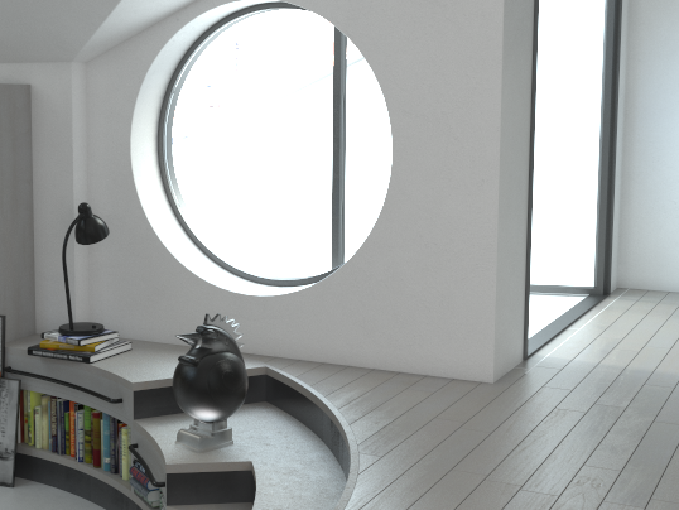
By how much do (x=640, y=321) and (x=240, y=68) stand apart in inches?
1219

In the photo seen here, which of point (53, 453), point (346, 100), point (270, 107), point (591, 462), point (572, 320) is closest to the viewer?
point (591, 462)

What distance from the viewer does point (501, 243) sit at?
5.16m

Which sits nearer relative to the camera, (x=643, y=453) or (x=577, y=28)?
(x=643, y=453)

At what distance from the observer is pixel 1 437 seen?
5645 mm

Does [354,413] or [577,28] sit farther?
[577,28]

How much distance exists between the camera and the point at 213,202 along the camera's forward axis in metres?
26.0

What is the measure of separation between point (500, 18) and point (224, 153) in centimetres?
2133

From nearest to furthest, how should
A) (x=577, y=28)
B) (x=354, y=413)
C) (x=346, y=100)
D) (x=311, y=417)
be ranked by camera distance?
(x=354, y=413) → (x=311, y=417) → (x=577, y=28) → (x=346, y=100)

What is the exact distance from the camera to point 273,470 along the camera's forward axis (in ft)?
14.5

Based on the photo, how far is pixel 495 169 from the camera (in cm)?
505

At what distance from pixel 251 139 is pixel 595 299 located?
19137 mm

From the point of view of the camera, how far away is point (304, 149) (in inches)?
1014

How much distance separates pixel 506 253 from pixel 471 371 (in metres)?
0.57

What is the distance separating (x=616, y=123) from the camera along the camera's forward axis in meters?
7.45

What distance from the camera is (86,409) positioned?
5.46m

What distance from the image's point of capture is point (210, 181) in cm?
2603

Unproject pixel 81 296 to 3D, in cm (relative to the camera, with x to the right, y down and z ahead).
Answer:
(-139, 22, 596)

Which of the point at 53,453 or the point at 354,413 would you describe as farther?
the point at 53,453

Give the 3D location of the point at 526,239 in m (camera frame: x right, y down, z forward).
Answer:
(0.91, -0.08, 5.57)

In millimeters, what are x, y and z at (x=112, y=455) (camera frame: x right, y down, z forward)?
(-1093, 966, 5344)

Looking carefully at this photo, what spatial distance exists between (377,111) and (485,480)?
128 feet

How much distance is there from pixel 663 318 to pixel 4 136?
3934 millimetres
